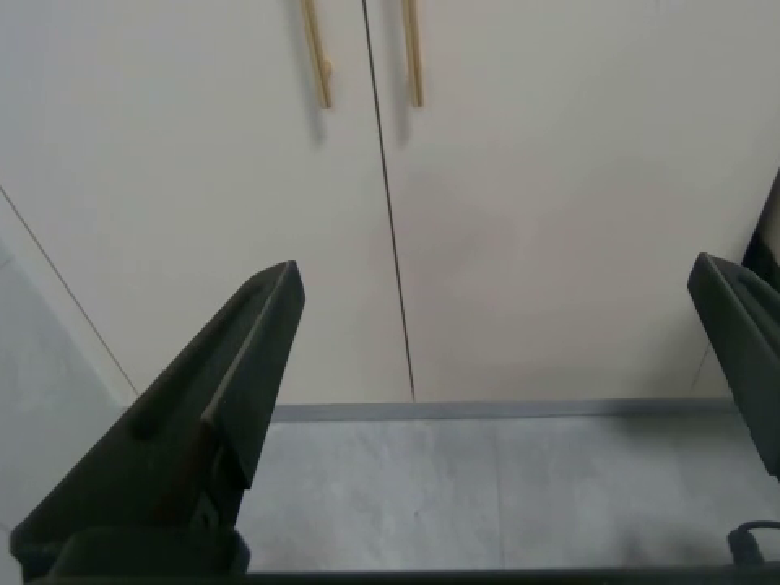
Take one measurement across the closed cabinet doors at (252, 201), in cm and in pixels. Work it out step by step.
Actual size ≈ 39.0 cm
Edges: (8, 201), (387, 201)
Size in pixels = 387 - 8 = 379 px
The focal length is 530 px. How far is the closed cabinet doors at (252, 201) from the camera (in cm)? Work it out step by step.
Depth = focal length × actual size / size in pixels = 530 × 39.0 / 379 = 54.5 cm
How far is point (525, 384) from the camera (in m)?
0.741
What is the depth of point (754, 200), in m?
0.558
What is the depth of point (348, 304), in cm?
63.7
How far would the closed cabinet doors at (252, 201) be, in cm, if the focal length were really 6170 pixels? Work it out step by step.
Depth = focal length × actual size / size in pixels = 6170 × 39.0 / 379 = 634.9 cm
